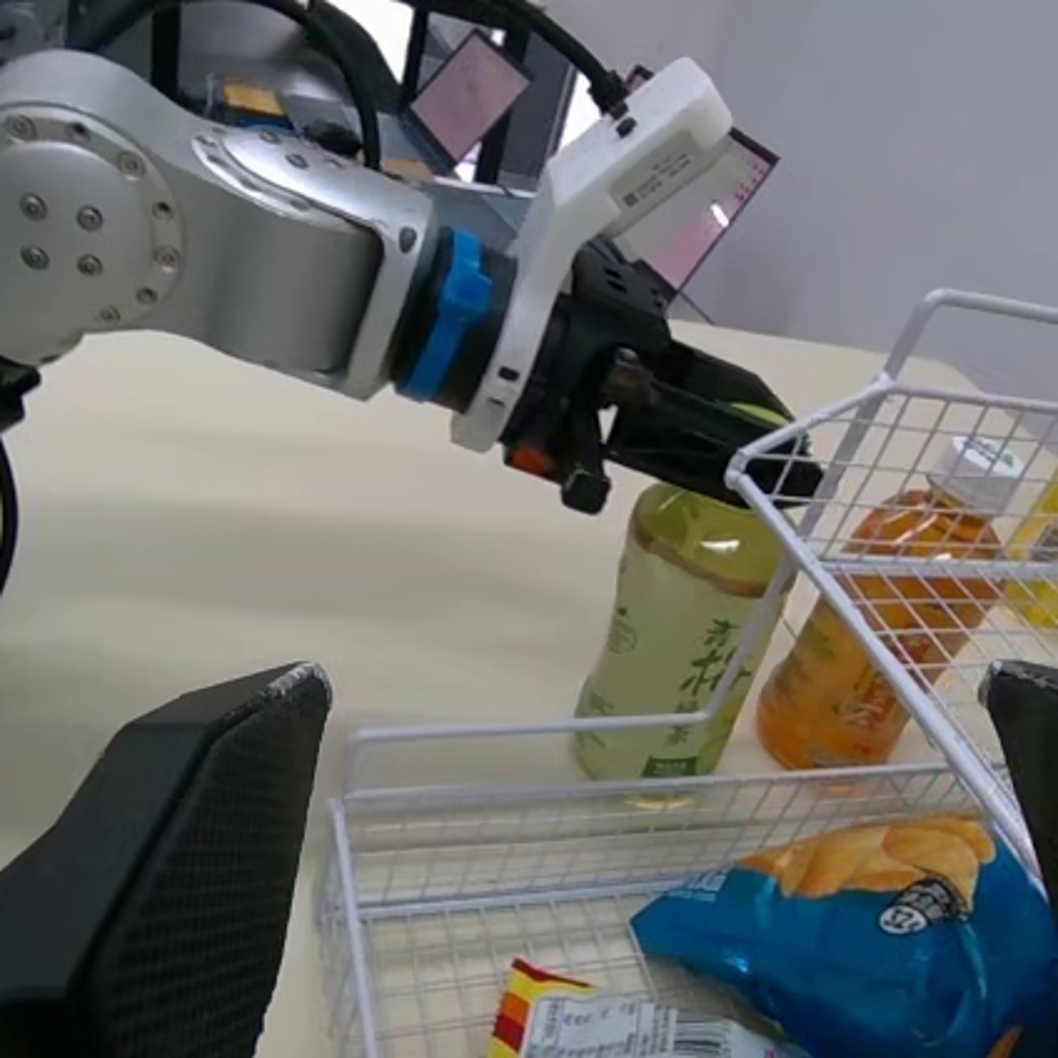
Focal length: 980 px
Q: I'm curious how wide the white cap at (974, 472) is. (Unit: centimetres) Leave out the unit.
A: 2.8
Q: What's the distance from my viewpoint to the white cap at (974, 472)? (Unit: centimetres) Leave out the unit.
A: 34.3
